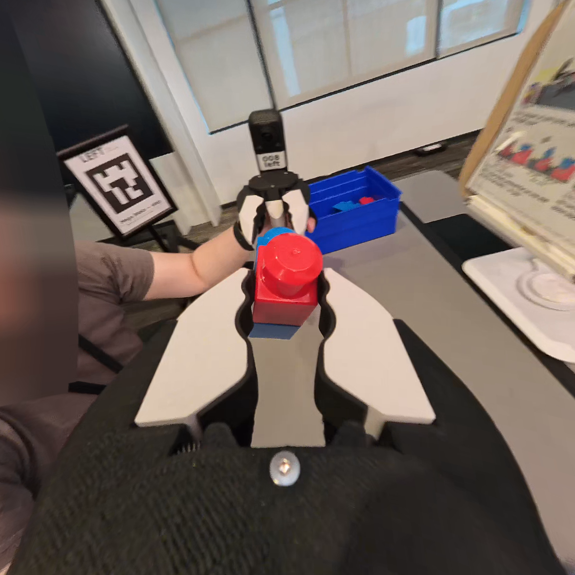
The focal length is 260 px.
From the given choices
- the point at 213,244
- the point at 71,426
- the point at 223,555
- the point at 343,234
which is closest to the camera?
the point at 223,555

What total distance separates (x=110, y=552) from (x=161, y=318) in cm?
203.3

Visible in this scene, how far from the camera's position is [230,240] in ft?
1.751

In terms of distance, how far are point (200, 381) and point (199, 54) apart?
3.122 m

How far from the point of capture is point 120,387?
0.070m

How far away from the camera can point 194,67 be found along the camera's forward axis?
233.5cm

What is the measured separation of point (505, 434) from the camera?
29.4 cm

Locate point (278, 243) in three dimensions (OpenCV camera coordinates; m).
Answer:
(-0.004, -0.019, 0.114)

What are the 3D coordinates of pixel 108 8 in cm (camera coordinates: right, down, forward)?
(-122.7, -191.0, 178.1)

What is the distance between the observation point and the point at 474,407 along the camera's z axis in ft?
0.214

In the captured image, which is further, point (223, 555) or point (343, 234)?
point (343, 234)

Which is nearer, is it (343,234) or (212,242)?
(212,242)

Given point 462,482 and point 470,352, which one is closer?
point 462,482

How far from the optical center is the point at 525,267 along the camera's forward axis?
0.447m

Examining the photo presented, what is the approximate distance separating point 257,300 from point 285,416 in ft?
1.016

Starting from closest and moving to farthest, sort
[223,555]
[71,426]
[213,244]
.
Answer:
[223,555]
[71,426]
[213,244]

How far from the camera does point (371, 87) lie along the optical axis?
2.452 metres

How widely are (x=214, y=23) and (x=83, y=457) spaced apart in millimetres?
3134

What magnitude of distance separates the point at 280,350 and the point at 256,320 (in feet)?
1.093

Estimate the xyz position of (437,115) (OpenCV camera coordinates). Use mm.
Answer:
(1513, -1742, 2628)

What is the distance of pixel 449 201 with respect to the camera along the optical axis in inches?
25.86

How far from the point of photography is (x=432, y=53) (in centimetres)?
237.0

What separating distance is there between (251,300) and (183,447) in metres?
0.075
